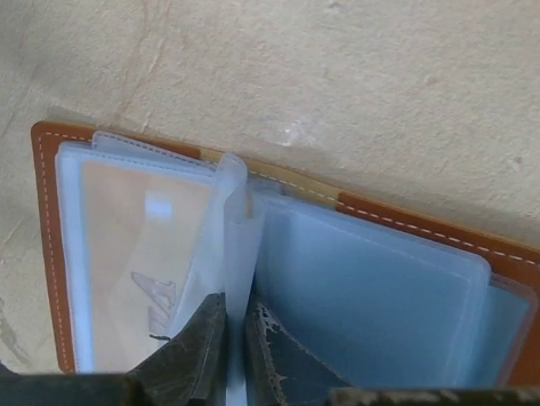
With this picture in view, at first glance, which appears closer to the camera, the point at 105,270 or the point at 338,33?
the point at 338,33

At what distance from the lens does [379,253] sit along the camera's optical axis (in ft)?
0.396

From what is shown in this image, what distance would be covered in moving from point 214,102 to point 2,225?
10.9 cm

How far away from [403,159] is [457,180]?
0.043 ft

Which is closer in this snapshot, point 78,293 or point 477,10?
point 477,10

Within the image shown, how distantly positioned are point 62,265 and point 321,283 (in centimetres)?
9.9

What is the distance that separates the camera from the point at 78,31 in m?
0.144

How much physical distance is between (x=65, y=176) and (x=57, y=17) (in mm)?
48

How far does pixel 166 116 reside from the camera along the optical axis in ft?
0.469

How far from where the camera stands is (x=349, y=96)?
12.2 centimetres

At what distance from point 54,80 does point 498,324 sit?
143 mm

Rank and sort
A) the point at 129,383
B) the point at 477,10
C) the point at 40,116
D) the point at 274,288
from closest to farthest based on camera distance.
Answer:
the point at 129,383
the point at 477,10
the point at 274,288
the point at 40,116

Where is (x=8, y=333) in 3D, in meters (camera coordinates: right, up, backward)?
(-0.116, -0.057, -0.210)

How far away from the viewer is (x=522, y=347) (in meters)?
0.117

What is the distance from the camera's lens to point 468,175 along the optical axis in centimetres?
11.8

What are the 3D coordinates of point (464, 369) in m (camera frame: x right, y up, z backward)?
(0.047, -0.041, -0.121)

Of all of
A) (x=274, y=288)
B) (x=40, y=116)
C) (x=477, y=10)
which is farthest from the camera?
(x=40, y=116)

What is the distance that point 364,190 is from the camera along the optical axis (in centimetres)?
12.8

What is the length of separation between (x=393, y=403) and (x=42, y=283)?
18.6 cm

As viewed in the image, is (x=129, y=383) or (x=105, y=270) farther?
(x=105, y=270)

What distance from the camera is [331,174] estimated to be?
13.0 centimetres

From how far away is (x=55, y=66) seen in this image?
152mm

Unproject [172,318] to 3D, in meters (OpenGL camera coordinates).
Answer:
(-0.032, -0.038, -0.159)
